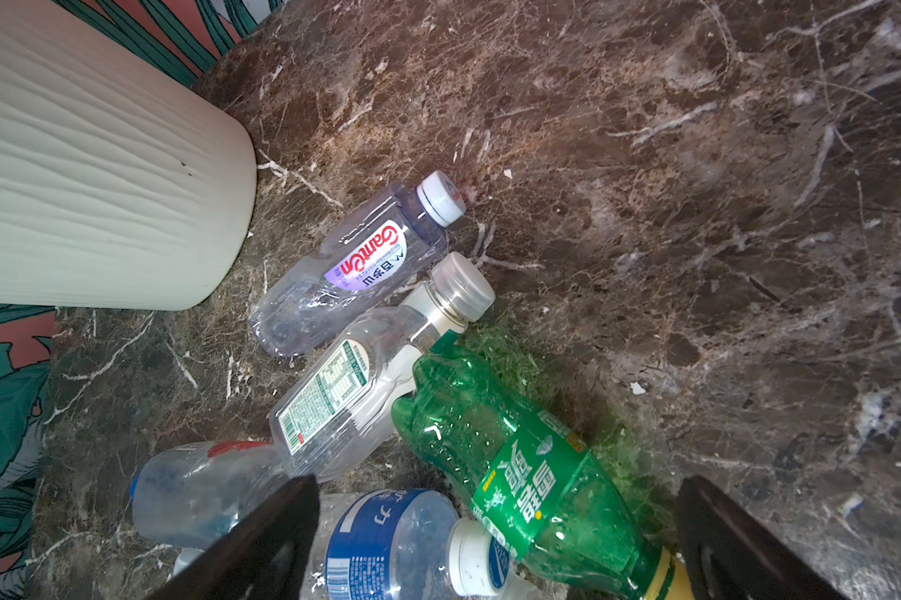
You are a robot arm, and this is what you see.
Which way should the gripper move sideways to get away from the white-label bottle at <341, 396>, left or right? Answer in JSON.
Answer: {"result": "right"}
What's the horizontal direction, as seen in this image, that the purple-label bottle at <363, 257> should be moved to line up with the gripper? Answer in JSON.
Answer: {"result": "right"}
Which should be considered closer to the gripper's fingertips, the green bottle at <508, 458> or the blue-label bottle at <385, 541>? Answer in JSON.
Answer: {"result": "green bottle"}
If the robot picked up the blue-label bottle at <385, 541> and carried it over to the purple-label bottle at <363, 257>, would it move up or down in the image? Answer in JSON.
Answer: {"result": "up"}
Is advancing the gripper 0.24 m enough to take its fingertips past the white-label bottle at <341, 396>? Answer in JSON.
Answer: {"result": true}
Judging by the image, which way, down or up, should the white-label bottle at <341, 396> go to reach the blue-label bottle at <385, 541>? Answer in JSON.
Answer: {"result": "down"}
